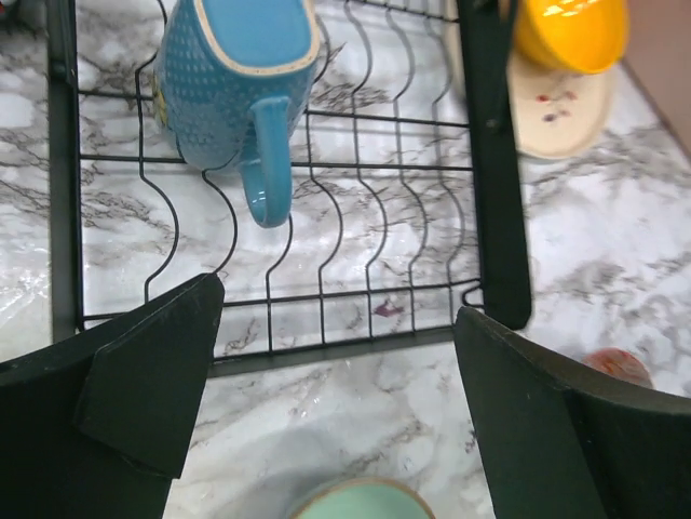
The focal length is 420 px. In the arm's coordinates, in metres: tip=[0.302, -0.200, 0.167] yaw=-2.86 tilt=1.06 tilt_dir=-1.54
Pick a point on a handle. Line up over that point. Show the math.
Handle: pixel (267, 175)
Spot straight below the gripper: (250, 319)
Offset right in the picture ~ -0.012 m (measured parallel to the ground, though from here the point appears right of the landing spot)
Offset up in the picture ~ 0.068 m
Picture right, in the arm's axes = (cos(yaw), sin(yaw)) = (cos(-2.86), sin(-2.86)) = (-0.961, -0.278)
Picture up, in the arm's axes = (-sin(yaw), cos(yaw)) = (0.278, -0.961)
Move = offset right * picture right + offset up * picture up = -0.012 * (-0.961, -0.278) + 0.068 * (0.278, -0.961) = (0.030, -0.062) m
New position = tip + move = (0.302, -0.200) + (0.030, -0.062) = (0.332, -0.262) m
Distance to move = sqrt(0.030**2 + (-0.062)**2) = 0.069 m
Lined up to begin with (within 0.02 m)? 0.069 >= 0.02, so no
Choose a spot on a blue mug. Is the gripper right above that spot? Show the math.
Blue mug: pixel (235, 60)
Spot straight below the gripper: (250, 319)
Offset right in the picture ~ -0.033 m
Offset up in the picture ~ 0.101 m
Picture right, in the arm's axes = (cos(yaw), sin(yaw)) = (cos(-2.86), sin(-2.86)) = (-0.961, -0.278)
Picture up, in the arm's axes = (-sin(yaw), cos(yaw)) = (0.278, -0.961)
Move = offset right * picture right + offset up * picture up = -0.033 * (-0.961, -0.278) + 0.101 * (0.278, -0.961) = (0.060, -0.088) m
New position = tip + move = (0.302, -0.200) + (0.060, -0.088) = (0.362, -0.288) m
Distance to move = sqrt(0.060**2 + (-0.088)**2) = 0.107 m
Lined up (within 0.02 m)? 0.107 >= 0.02, so no
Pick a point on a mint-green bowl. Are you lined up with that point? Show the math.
Mint-green bowl: pixel (365, 497)
Spot straight below the gripper: (250, 319)
Offset right in the picture ~ 0.066 m
Offset up in the picture ~ -0.111 m
Picture right, in the arm's axes = (cos(yaw), sin(yaw)) = (cos(-2.86), sin(-2.86)) = (-0.961, -0.278)
Picture up, in the arm's axes = (-sin(yaw), cos(yaw)) = (0.278, -0.961)
Move = offset right * picture right + offset up * picture up = 0.066 * (-0.961, -0.278) + (-0.111) * (0.278, -0.961) = (-0.094, 0.088) m
New position = tip + move = (0.302, -0.200) + (-0.094, 0.088) = (0.208, -0.112) m
Distance to move = sqrt((-0.094)**2 + 0.088**2) = 0.129 m
Lined up (within 0.02 m)? 0.129 >= 0.02, so no
